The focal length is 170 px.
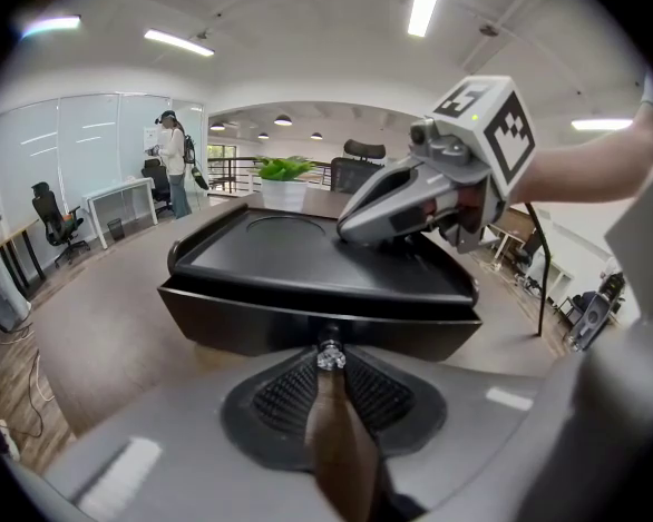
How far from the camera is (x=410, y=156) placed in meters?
0.152

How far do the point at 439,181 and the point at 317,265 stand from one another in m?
0.114

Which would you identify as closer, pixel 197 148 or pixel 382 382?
pixel 382 382

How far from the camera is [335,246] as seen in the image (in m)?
0.150

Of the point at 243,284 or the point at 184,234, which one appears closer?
the point at 243,284

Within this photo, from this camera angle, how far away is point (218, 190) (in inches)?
141.51

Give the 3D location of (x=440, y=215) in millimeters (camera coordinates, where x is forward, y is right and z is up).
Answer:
(124, 96, 39)

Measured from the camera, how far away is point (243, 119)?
3516mm

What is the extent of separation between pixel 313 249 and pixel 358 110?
16.092 feet

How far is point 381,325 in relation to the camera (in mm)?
107

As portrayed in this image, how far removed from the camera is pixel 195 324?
0.111 metres

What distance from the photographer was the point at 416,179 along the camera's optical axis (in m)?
0.124

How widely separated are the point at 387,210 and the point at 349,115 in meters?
4.864

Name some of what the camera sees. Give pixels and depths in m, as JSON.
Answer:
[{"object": "small crystal knob", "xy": [330, 360], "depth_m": 0.100}, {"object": "lid", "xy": [299, 256], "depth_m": 0.126}]

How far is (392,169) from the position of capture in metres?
0.157

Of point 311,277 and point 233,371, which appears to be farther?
point 311,277

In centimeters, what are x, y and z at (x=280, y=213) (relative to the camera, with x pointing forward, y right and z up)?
(20.8, -5.9, 6.2)

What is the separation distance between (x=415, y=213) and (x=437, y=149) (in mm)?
62
